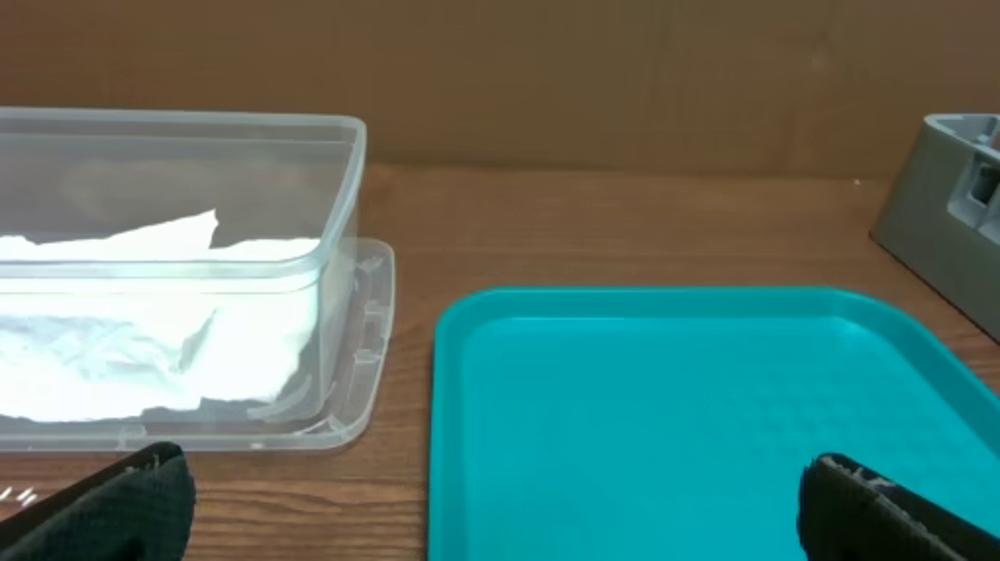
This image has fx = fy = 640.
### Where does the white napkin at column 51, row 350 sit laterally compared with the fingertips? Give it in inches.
My estimate is 8.5 inches to the left.

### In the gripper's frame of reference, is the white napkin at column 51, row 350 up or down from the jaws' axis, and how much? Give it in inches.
You'd move 4.0 inches down.

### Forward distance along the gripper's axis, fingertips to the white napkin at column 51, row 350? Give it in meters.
About 0.180 meters along the axis.

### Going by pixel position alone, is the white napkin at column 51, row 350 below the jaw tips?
No.

